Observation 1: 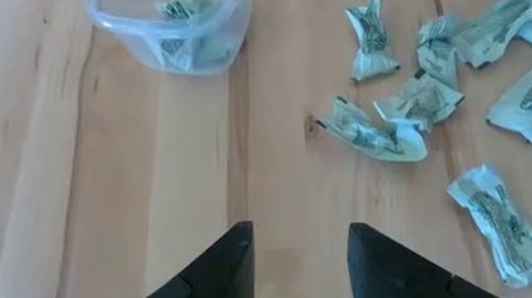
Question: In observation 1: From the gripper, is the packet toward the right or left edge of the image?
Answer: right

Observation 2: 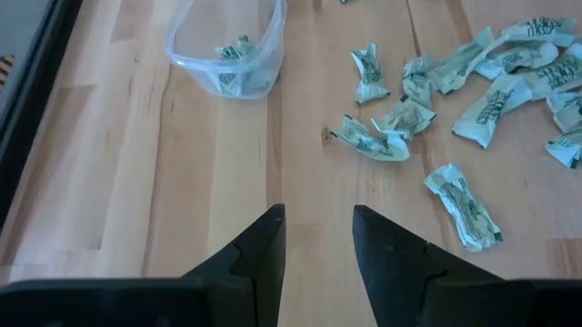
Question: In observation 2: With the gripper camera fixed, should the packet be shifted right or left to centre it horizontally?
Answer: left

